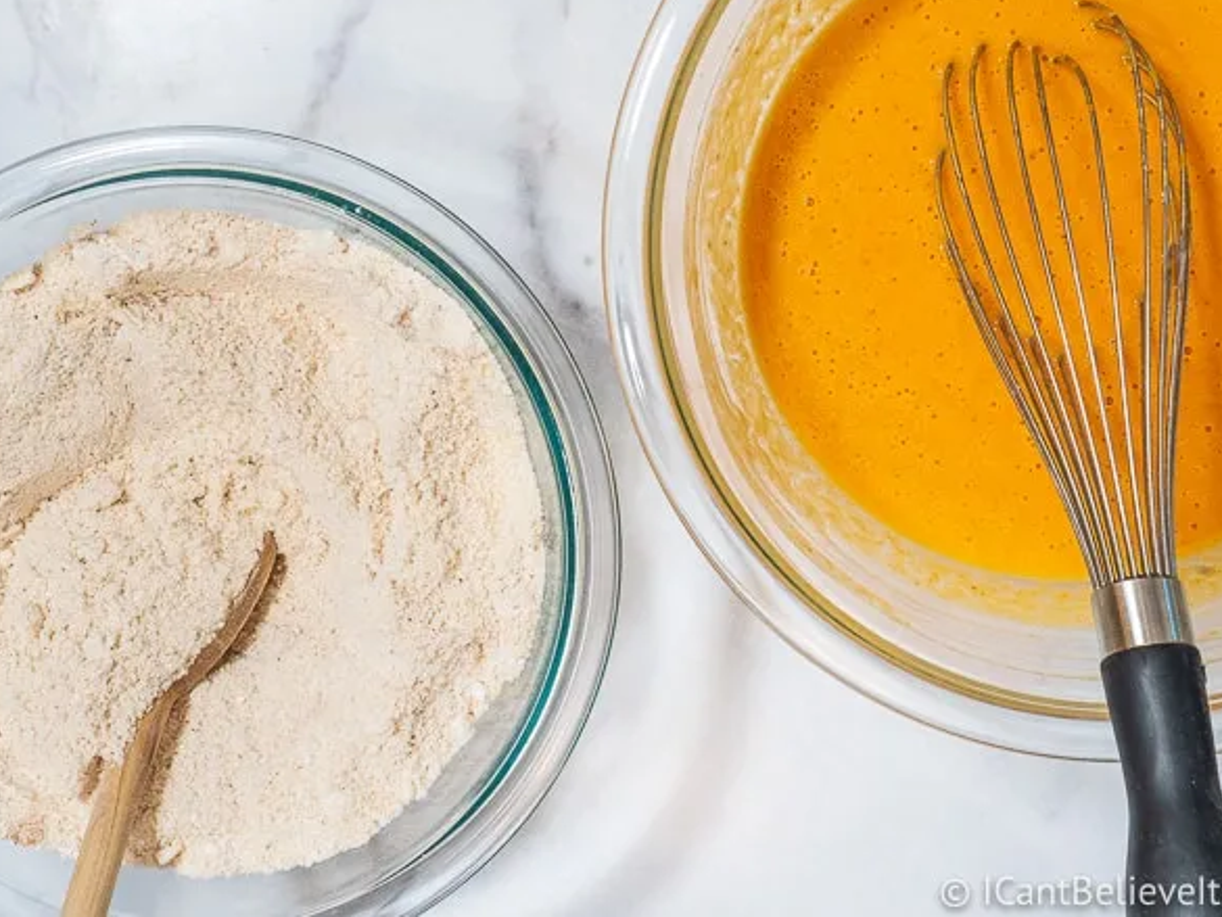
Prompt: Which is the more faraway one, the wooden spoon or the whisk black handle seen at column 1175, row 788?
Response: The wooden spoon is further away.

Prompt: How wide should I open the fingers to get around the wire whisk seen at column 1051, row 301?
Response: Close to 0.060 meters.

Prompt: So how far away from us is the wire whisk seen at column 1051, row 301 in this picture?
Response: Its depth is about 0.581 meters.

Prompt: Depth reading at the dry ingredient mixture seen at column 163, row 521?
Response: Close to 0.578 meters.

